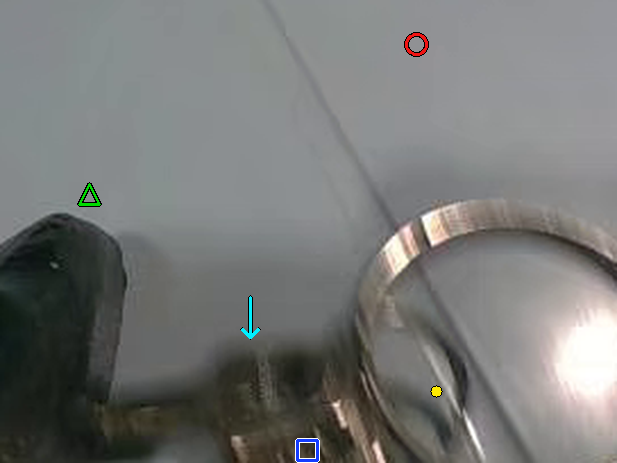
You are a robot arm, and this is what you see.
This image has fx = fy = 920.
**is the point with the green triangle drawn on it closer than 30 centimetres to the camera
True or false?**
True.

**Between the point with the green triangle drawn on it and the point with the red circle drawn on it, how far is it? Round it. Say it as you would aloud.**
Five centimetres.

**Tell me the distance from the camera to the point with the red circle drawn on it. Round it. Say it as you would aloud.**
Thirteen centimetres.

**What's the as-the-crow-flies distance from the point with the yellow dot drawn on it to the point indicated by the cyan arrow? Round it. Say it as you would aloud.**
Two centimetres.

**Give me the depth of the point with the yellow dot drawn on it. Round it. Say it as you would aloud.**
Ten centimetres.

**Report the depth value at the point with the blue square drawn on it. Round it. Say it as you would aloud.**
Ten centimetres.

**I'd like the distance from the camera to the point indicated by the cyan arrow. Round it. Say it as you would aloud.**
Ten centimetres.

